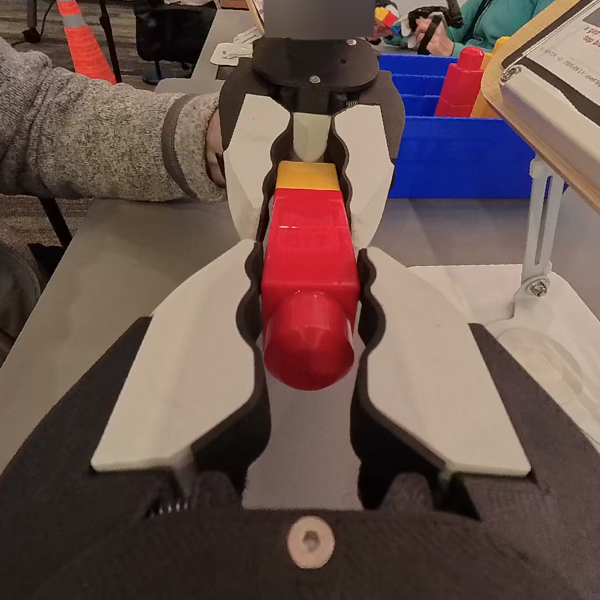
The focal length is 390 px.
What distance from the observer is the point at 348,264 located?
5.02 inches

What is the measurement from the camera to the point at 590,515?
0.06 metres

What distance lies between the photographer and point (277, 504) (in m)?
0.23

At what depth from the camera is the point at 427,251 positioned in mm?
380

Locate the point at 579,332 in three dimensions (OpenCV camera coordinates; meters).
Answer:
(0.231, 0.025, 0.314)

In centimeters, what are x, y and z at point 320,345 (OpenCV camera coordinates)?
(0.6, 1.2, 11.0)

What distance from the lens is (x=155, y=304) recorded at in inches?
12.50

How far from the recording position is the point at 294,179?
18.5 cm

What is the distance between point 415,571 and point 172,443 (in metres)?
0.04

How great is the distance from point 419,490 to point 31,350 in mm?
304

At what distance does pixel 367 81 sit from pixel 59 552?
22.4cm

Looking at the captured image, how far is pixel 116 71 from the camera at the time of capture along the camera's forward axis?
1847 millimetres

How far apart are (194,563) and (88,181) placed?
40.9 cm

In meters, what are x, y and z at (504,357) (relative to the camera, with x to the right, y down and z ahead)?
(0.045, 0.012, 0.084)

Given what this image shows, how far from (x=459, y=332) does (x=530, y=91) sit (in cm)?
18.5

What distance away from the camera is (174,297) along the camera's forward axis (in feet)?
0.33

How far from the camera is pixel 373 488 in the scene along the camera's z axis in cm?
23.0
